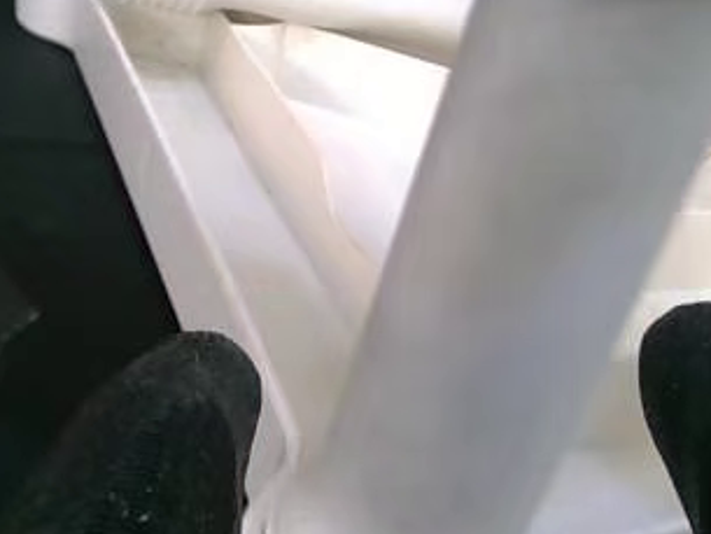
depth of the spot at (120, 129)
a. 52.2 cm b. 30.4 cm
b.
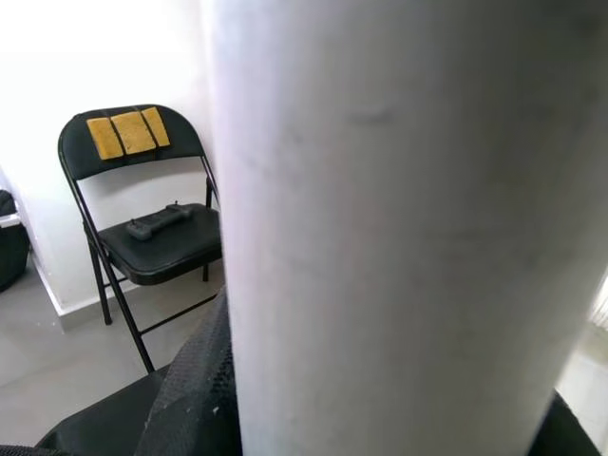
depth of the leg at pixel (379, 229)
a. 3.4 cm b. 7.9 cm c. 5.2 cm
c.
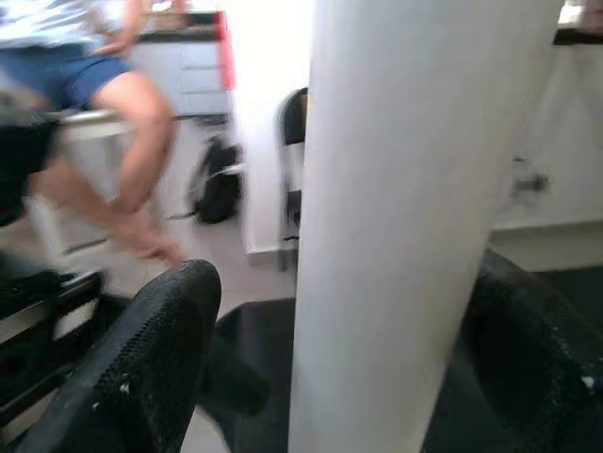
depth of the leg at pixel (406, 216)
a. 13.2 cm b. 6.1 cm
b.
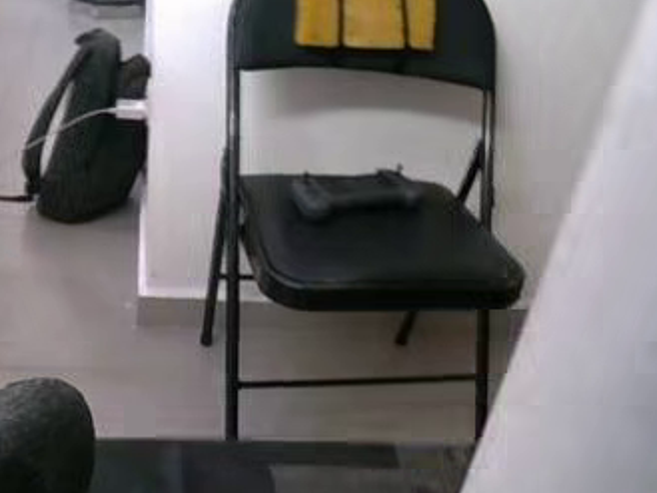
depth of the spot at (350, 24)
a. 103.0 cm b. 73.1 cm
a.
